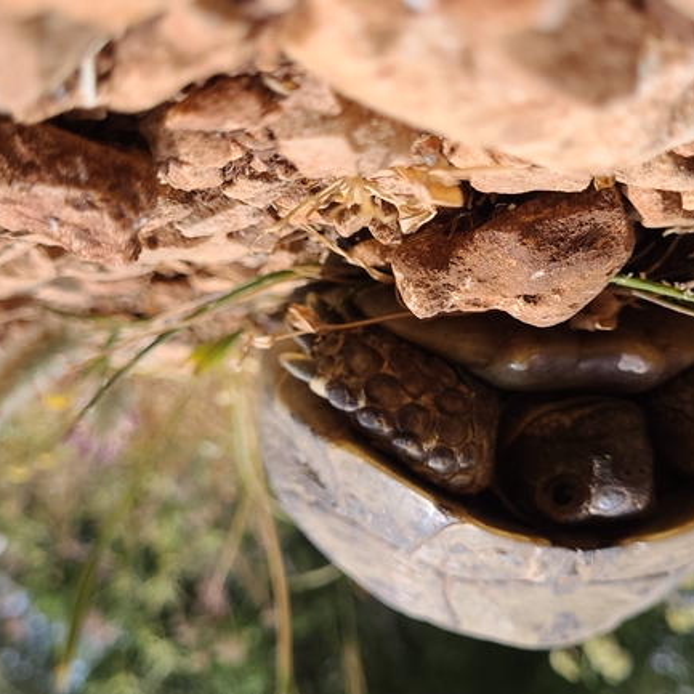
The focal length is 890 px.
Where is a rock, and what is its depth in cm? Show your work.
Location: (520, 260)
Endpoints: (398, 286), (632, 234)
Span in the image = sqrt((632 - 398)**2 + (286 - 234)**2) = 240 px
Actual span ~ 4.9 cm
Depth = focal length * actual span / span in the image = 890 * 4.9 / 240 = 18.2 cm
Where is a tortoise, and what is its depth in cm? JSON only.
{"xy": [499, 529], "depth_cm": 20.6}
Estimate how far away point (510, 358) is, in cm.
21.8
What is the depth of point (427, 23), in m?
0.104
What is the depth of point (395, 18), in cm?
10.5
